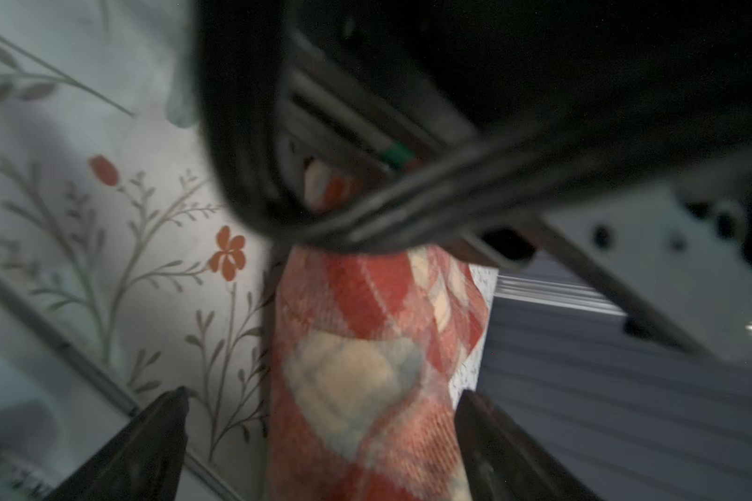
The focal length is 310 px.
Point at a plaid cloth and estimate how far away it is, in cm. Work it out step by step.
Location: (379, 321)
Endpoints: (271, 377), (447, 384)
Size in the image = √((447 − 271)² + (384 − 377)²) = 176 px
True size ≈ 6.8 cm
Depth = focal length × true size ÷ size in the image = 310 × 6.8 ÷ 176 = 12.0 cm
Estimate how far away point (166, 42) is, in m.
0.101
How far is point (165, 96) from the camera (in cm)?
10.1
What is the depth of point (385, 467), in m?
0.106
